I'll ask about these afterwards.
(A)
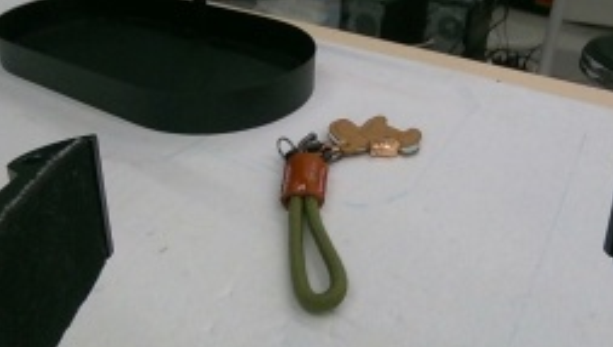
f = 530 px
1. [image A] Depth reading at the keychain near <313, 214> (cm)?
25.3
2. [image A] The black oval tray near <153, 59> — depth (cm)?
43.4
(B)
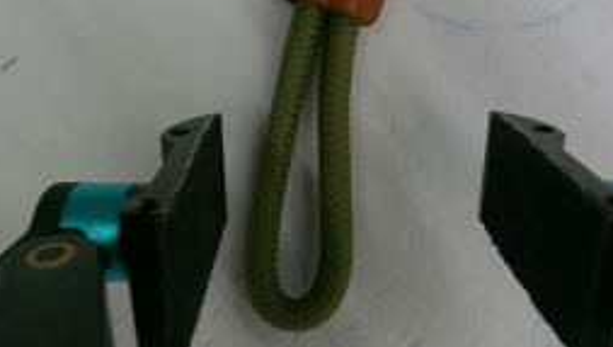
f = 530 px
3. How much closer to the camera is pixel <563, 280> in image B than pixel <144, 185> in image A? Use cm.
21.2
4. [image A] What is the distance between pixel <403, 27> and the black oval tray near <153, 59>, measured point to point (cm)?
143.7
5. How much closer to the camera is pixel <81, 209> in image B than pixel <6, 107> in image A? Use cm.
29.2
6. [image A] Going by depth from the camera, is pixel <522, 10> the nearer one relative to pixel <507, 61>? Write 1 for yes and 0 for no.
0
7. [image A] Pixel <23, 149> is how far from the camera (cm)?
31.7
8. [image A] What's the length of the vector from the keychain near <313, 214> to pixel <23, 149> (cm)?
19.0
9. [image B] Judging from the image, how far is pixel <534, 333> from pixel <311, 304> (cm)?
5.3
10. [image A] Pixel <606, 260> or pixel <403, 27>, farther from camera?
pixel <403, 27>
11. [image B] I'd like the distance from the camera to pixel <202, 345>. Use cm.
11.9
